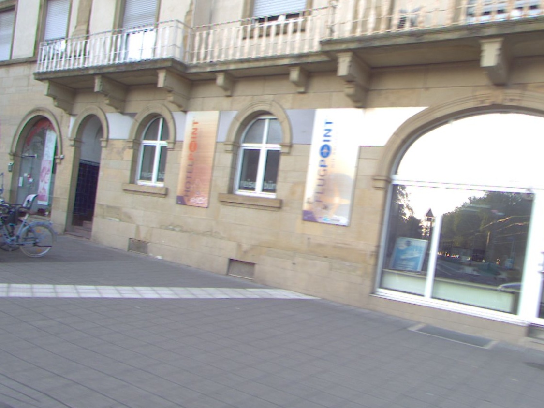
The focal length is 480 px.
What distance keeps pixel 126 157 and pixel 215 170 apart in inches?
133

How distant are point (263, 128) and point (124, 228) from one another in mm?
4985

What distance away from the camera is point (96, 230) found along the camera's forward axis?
1412cm

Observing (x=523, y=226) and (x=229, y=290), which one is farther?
(x=523, y=226)

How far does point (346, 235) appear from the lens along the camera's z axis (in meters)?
9.11

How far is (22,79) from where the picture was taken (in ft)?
57.7

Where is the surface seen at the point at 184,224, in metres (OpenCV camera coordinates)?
(-2.11, 0.49, 11.98)

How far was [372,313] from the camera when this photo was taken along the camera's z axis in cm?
829

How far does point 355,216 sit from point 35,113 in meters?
12.4

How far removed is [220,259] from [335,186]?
3357 millimetres

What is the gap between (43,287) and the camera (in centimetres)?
779

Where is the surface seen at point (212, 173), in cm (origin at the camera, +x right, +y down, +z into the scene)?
(-136, -67, 1153)

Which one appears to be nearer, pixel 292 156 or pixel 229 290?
pixel 229 290

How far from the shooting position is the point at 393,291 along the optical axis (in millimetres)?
8581

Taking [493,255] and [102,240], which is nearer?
[493,255]

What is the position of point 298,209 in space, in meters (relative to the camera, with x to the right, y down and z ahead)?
(0.55, 0.11, 9.90)

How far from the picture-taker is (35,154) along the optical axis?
1808 cm

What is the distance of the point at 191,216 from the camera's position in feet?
38.9

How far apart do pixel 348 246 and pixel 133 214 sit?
6580mm

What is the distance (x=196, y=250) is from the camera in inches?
456

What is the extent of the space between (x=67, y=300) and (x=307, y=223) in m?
4.58

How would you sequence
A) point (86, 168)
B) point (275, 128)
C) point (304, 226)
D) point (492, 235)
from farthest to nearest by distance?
point (86, 168) → point (492, 235) → point (275, 128) → point (304, 226)

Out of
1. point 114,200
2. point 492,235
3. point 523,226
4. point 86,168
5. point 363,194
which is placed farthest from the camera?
point 86,168
